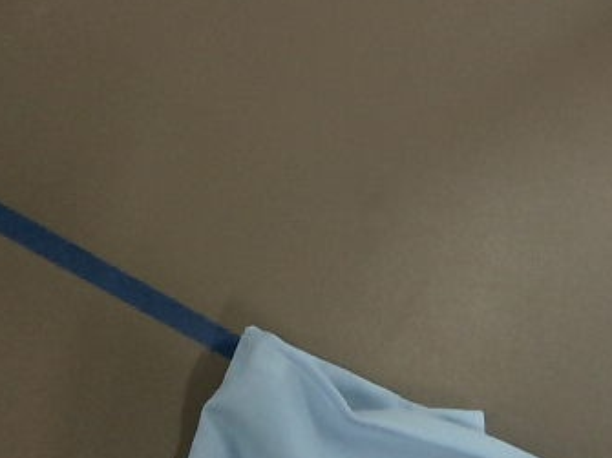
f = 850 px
Q1. What's the depth to the spot at pixel (501, 331)? Report lengths in millimetres. Roughly is fine. Spell it out.
A1. Three hundred seventy-four millimetres.

Q2. Less than 600 millimetres from the camera: is that where the spot at pixel (375, 356) is? Answer yes or no.
A2. Yes.

Q3. How far does the spot at pixel (254, 39) lie from the point of view of this shot? Report lengths in millimetres. Roughly is fine. Spell it out.
A3. Three hundred seventy-six millimetres.

Q4. Report the depth value at the spot at pixel (508, 382). Report lengths in millimetres. Roughly is fine. Spell it out.
A4. Three hundred sixty-eight millimetres.

